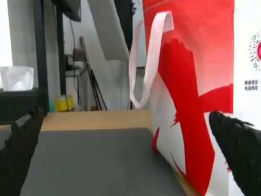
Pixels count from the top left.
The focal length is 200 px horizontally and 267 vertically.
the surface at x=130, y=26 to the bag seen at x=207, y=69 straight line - 169.4 centimetres
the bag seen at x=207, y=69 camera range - 29.8 centimetres
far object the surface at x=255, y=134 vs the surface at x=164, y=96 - The surface at x=164, y=96
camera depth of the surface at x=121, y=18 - 179.2 centimetres
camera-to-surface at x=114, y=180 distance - 39.9 centimetres
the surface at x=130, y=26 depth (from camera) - 192.2 centimetres
